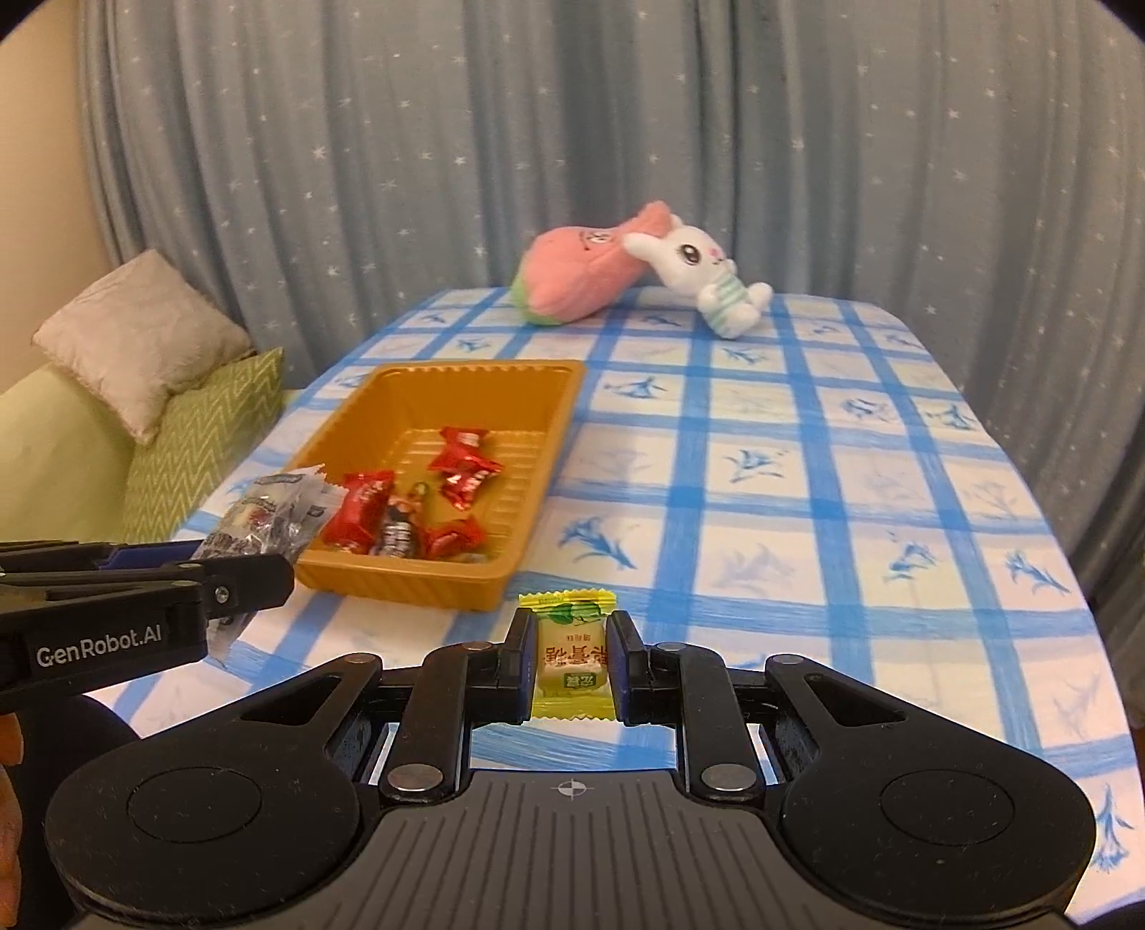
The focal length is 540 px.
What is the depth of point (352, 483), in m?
0.41
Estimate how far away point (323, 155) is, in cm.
81.2
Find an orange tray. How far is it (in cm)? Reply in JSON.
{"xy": [387, 424], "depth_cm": 50.5}
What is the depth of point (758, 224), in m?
0.78
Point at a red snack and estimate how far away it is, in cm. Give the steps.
Location: (455, 537)
Opposite edges: (424, 547), (482, 530)
Size in pixels = √((482 - 424)² + (547 - 530)²) = 60 px
Physical size ≈ 4.4 cm
Distance = focal length · physical size / size in pixels = 540 · 4.4 / 60 = 39.6 cm
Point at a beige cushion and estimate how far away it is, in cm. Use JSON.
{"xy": [141, 337], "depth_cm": 86.2}
